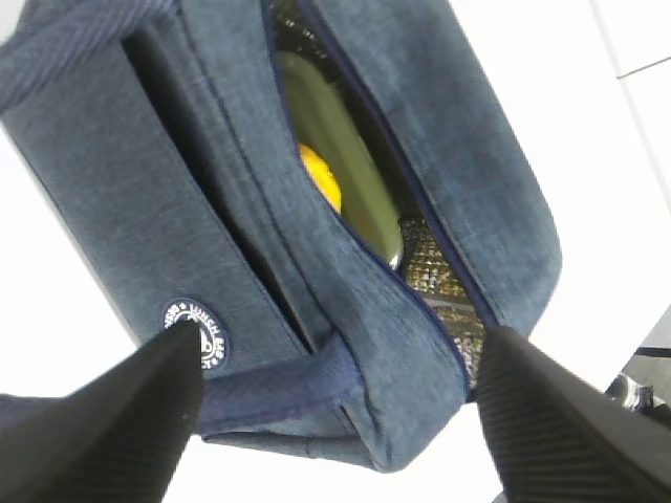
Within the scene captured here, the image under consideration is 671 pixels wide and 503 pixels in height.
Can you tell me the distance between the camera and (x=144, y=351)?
9.8 centimetres

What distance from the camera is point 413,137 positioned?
0.691 ft

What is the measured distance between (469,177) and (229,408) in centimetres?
13.1

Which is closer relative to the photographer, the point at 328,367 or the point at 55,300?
the point at 328,367

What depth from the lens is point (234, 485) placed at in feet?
1.086

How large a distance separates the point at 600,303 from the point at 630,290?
6.0 centimetres

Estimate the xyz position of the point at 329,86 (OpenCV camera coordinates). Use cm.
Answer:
(-0.3, -7.9, 27.5)

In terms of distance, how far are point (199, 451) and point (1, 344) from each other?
0.423ft

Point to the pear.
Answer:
(320,178)

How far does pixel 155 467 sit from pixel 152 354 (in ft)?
0.064

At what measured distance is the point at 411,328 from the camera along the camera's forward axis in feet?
0.577

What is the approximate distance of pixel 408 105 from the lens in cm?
20.6

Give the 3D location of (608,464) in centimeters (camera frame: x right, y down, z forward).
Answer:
(3.5, 3.0, 6.7)

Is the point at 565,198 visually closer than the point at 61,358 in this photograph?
No

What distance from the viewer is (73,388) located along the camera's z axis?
0.958ft

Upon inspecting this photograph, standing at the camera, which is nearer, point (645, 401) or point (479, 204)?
point (479, 204)

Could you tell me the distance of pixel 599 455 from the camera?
7.0cm

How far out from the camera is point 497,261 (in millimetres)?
214
